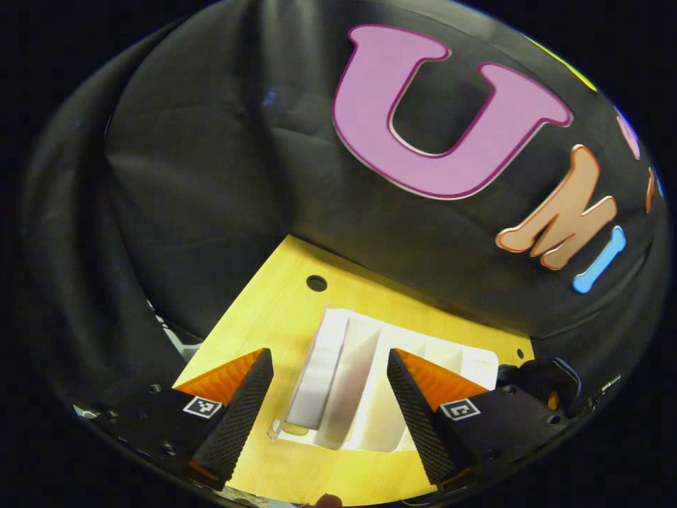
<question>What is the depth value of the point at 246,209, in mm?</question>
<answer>I'd estimate 463 millimetres.</answer>
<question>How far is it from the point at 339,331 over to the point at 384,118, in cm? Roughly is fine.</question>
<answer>33 centimetres or so.</answer>
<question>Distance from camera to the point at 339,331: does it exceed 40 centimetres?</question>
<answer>No.</answer>
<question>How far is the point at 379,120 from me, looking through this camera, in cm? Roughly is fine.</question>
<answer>28 centimetres.</answer>
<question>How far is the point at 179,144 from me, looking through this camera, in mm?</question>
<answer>274 millimetres, roughly.</answer>
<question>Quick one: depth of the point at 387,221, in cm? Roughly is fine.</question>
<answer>It's roughly 43 centimetres from the lens.</answer>
